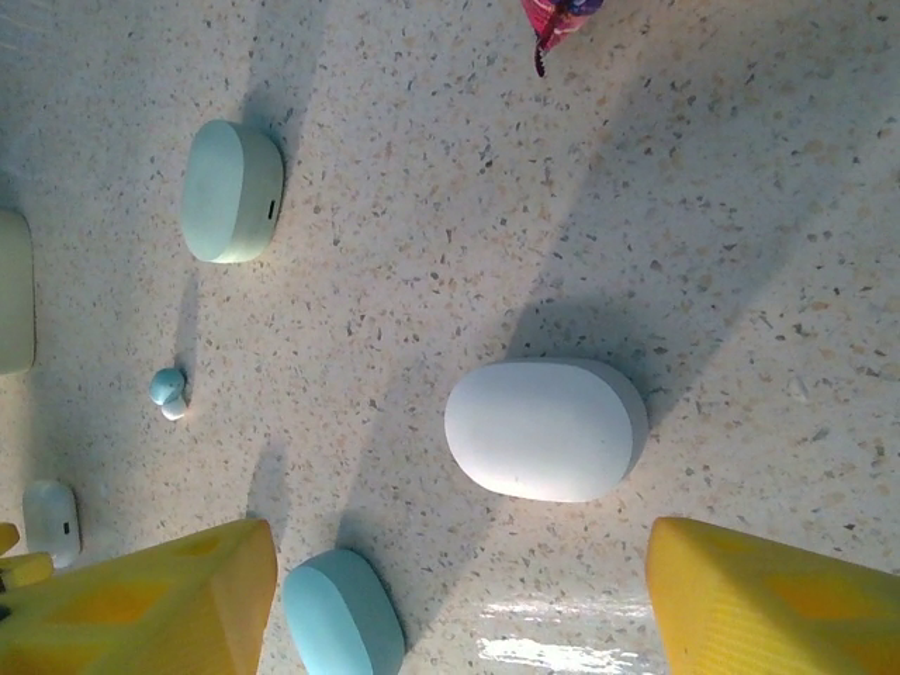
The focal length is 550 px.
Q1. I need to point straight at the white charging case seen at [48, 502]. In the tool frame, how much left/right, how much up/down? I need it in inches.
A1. left 11.0 inches; down 7.5 inches

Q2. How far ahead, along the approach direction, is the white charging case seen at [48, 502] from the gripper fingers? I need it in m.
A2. 0.217 metres

